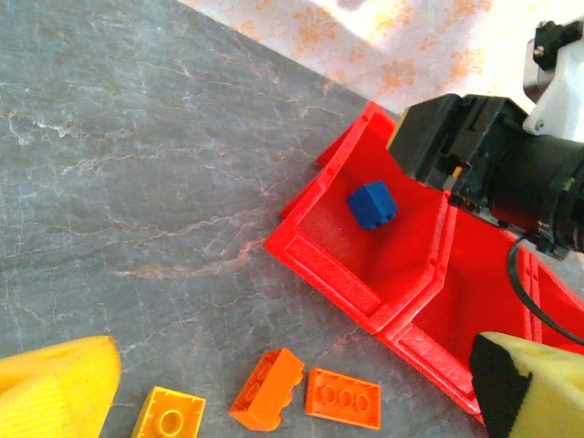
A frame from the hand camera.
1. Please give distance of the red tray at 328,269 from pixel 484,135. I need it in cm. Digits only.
14
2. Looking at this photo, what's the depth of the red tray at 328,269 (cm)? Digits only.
28
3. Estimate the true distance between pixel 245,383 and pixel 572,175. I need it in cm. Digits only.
23
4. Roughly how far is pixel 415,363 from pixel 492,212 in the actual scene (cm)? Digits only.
15
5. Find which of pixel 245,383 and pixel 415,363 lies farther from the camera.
pixel 415,363
